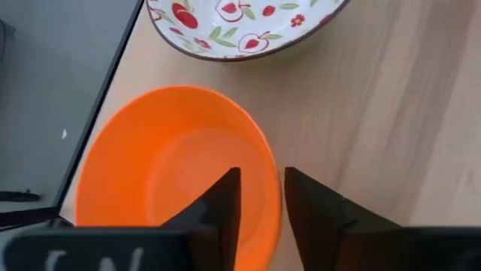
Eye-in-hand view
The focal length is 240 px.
Input: The orange mini bowl seen at (176, 162) right of the gripper? True or false?
Output: False.
Input: If the end effector travels 7 centimeters straight along where it's pointed, does it stop short of the orange mini bowl seen at (176, 162)? True or false?
Output: False.
